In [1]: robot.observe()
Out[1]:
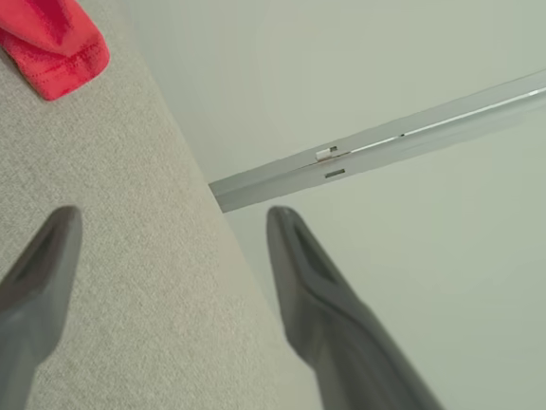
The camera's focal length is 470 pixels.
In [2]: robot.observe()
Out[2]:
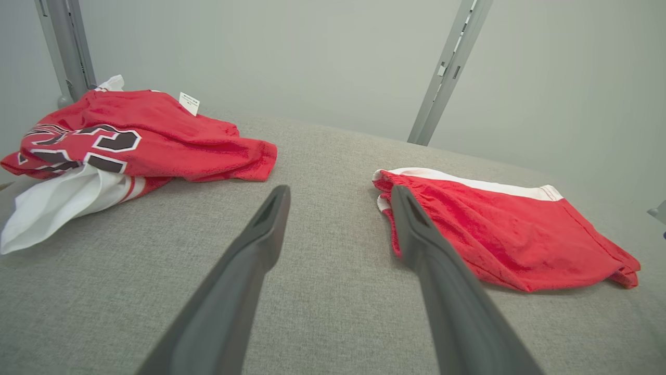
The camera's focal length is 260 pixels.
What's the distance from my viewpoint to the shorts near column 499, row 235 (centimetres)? 24.8 cm.
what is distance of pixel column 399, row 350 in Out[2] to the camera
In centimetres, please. 18.4 cm.
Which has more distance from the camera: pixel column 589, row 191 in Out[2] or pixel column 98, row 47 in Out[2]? Pixel column 98, row 47 in Out[2].
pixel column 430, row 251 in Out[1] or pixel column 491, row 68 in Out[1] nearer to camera Pixel column 491, row 68 in Out[1].
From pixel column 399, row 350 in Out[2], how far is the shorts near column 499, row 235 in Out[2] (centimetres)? 15.1 cm.
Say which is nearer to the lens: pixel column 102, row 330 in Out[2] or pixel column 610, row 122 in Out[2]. Pixel column 102, row 330 in Out[2].
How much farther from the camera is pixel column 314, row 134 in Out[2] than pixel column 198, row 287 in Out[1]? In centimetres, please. 6.1 cm.
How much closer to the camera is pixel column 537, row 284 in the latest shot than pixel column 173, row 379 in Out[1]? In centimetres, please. 6.3 cm.
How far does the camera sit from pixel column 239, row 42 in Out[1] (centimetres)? 73.9 cm.
